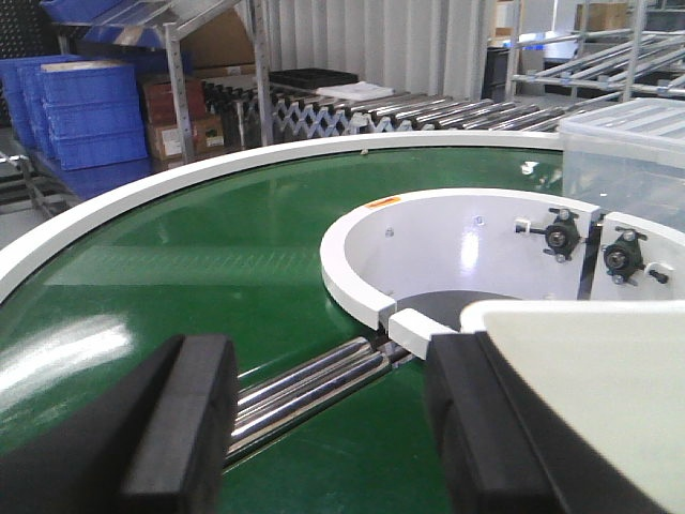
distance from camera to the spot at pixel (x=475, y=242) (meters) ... 1.151
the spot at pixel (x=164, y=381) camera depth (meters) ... 0.105
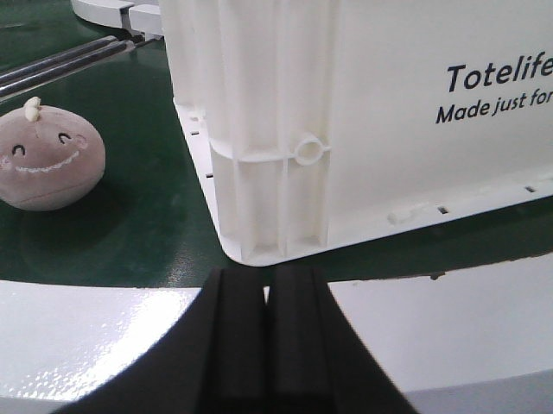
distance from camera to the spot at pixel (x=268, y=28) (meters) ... 0.198
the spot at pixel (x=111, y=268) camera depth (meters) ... 0.289
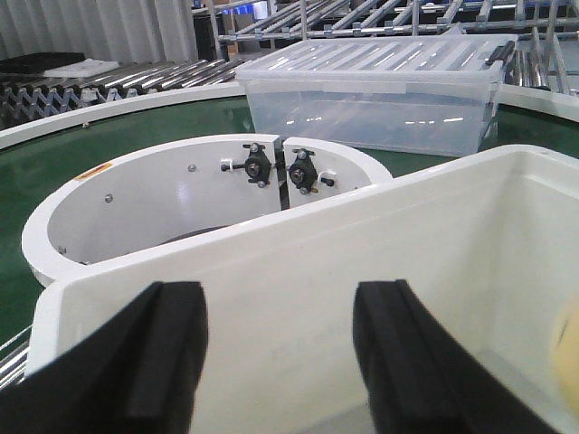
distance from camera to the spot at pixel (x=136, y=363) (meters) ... 0.091
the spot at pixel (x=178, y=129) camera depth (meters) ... 1.318
